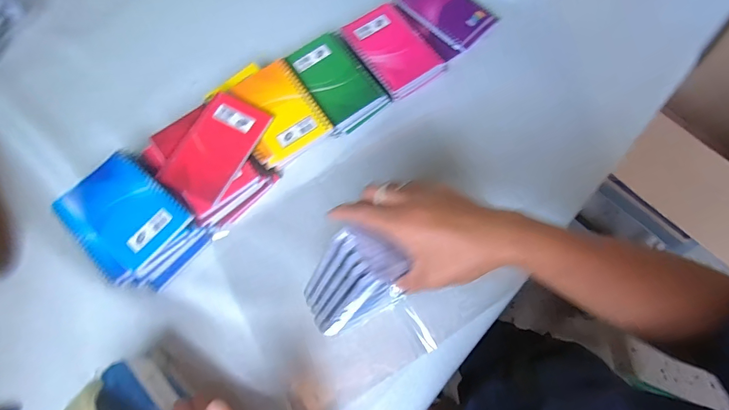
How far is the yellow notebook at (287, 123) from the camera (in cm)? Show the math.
Edge pixels: (246, 77), (300, 152)
True span ~ 12.0 cm
Span in the image = sqrt((300 - 246)**2 + (152 - 77)**2) = 92 px
Focal length ~ 390 px
Depth = focal length * true span / span in the image = 390 * 12.0 / 92 = 50.9 cm
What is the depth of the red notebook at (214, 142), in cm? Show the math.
Edge pixels: (253, 105), (185, 199)
True span ~ 14.3 cm
Span in the image = sqrt((253 - 185)**2 + (199 - 105)**2) = 116 px
Depth = focal length * true span / span in the image = 390 * 14.3 / 116 = 48.1 cm
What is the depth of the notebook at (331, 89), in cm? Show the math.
Edge pixels: (312, 41), (366, 121)
True span ~ 13.3 cm
Span in the image = sqrt((366 - 312)**2 + (121 - 41)**2) = 97 px
Depth = focal length * true span / span in the image = 390 * 13.3 / 97 = 53.5 cm
